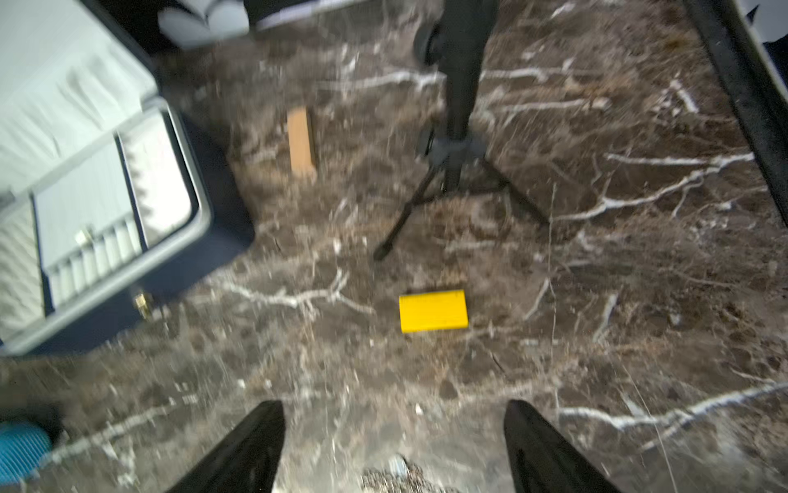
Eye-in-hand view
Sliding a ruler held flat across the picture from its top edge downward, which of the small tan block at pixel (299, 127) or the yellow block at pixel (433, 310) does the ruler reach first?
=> the small tan block
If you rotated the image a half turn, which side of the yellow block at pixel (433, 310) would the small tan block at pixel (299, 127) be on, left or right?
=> right
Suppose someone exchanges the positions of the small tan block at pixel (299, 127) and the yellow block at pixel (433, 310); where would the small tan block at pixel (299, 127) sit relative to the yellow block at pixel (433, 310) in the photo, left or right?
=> right
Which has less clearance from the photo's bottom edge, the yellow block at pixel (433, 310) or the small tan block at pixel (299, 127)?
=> the yellow block
